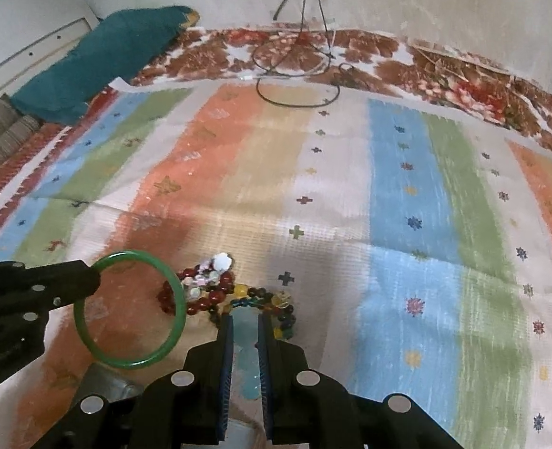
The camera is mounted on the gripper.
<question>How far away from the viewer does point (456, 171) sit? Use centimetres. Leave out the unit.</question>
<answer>41.7</answer>
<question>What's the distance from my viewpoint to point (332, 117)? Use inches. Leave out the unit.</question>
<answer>19.9</answer>
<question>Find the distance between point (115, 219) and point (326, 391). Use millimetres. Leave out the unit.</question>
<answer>371</answer>
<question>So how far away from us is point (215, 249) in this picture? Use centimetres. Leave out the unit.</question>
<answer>32.4</answer>
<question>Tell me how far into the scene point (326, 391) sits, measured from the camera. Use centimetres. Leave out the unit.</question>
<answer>7.2</answer>
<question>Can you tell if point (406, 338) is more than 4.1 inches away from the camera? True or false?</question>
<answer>True.</answer>
